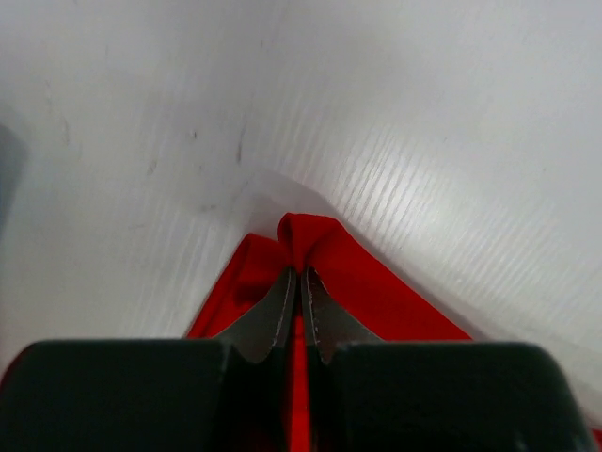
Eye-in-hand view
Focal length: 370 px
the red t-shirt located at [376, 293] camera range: 6.9 in
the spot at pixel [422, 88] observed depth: 5.8 in
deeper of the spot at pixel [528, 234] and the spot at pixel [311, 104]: the spot at pixel [528, 234]
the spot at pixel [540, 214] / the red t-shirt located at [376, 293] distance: 3.3 in
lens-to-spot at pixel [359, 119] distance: 5.9 in
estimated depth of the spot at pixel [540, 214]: 6.6 in
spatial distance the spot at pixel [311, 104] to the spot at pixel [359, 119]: 0.8 in
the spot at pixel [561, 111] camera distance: 5.9 in
